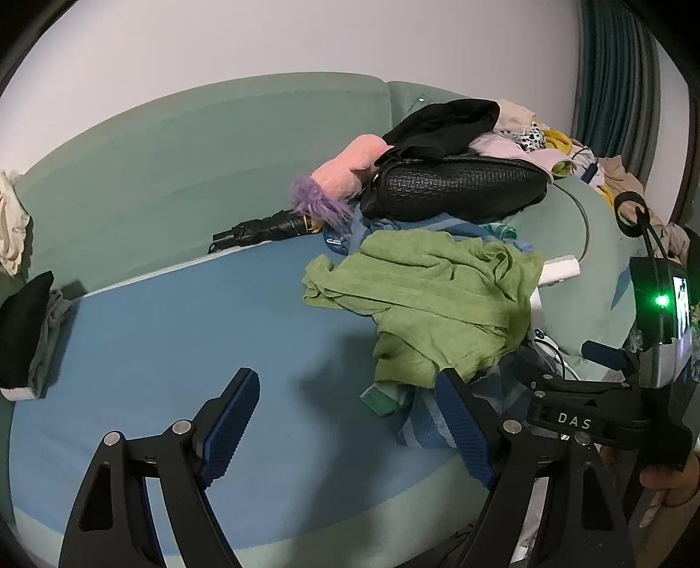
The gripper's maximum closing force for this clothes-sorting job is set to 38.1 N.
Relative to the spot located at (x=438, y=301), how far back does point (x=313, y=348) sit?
5.8 centimeters.

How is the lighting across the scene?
The indoor light is soft and somewhat dim, with a broad shadow falling across the middle of the blue surface.

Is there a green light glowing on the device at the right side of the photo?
Yes, a small bright green light is glowing on it.

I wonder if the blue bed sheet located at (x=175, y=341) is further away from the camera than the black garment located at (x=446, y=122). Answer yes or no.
No.

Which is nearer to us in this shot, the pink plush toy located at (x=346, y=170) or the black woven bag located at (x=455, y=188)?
The black woven bag.

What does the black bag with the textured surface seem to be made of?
Woven leather or imitation leather

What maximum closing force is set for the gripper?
38.1 N

